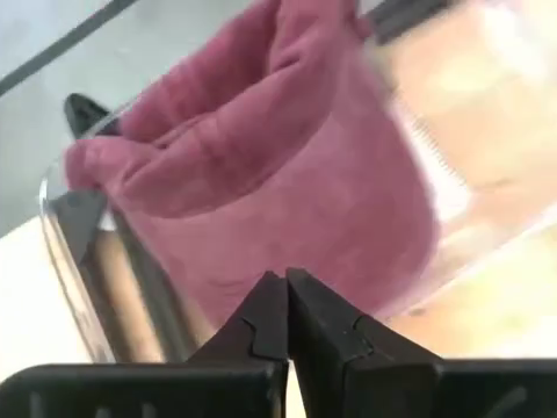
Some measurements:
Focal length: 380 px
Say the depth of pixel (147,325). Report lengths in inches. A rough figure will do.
11 inches
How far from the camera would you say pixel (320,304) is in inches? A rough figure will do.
3 inches
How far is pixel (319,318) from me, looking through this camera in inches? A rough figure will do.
3 inches
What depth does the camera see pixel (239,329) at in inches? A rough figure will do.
3 inches
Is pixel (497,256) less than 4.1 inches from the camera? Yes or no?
No
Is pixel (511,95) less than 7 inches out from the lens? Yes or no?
No
